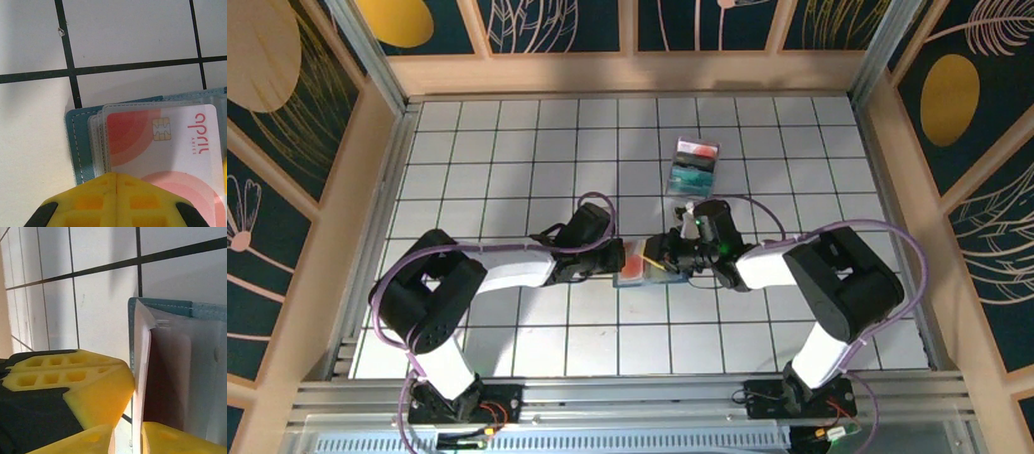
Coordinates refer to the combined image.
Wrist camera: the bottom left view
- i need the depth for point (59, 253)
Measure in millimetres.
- about 252 millimetres
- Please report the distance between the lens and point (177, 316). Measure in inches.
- about 4.6 inches
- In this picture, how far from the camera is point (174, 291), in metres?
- about 0.122 metres
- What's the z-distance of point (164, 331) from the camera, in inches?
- about 4.1 inches
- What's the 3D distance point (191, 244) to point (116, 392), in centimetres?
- about 7.5 centimetres
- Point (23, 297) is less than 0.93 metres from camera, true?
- yep
